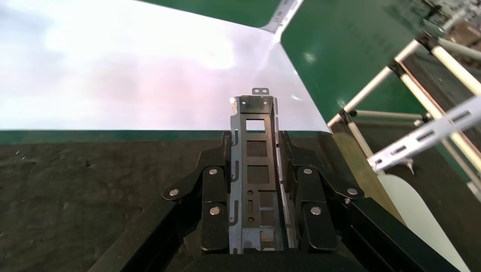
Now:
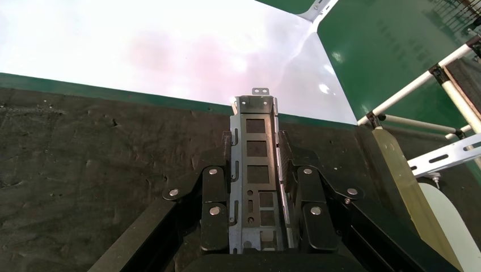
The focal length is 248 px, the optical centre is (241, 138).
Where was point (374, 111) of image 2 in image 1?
[345, 108]
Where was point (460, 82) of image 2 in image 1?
[415, 74]
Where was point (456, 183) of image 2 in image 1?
[430, 166]
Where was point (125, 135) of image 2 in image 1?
[98, 174]
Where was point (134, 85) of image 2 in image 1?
[106, 117]
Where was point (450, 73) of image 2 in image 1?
[406, 67]
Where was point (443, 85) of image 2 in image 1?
[402, 78]
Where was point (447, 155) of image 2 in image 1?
[405, 146]
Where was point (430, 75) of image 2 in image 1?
[390, 70]
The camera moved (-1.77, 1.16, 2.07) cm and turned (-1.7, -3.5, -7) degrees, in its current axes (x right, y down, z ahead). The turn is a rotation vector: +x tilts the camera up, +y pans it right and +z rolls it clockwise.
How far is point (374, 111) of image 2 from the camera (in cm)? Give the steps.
In image 1: (345, 108)
Lens distortion: small
Without the rotation = (345, 108) rotated by (1.7, 3.5, 7) degrees = (367, 114)
Shift in x = 367 − 374 = -7 px, too small to triangulate
Estimated depth ≈ 101.3 cm
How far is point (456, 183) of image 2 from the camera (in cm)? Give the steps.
In image 1: (430, 166)
Lens distortion: small
Without the rotation = (430, 166) rotated by (1.7, 3.5, 7) degrees = (449, 185)
Shift in x = 449 − 456 = -7 px, too small to triangulate
Estimated depth ≈ 108.5 cm
